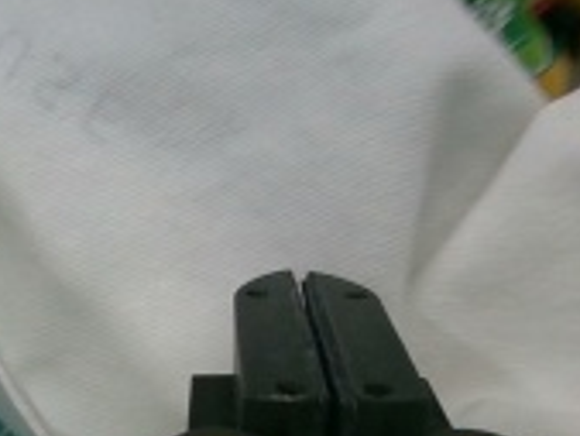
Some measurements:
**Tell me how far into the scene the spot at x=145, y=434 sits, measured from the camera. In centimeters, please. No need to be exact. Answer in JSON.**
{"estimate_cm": 11}

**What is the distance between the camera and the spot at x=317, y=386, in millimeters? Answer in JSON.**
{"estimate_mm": 79}

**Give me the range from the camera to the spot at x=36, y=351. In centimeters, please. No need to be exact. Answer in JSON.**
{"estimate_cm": 12}

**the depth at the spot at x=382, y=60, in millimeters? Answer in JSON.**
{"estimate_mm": 110}

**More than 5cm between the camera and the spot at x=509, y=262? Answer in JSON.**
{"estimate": true}

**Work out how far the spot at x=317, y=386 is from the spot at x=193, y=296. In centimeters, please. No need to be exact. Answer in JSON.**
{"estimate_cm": 5}

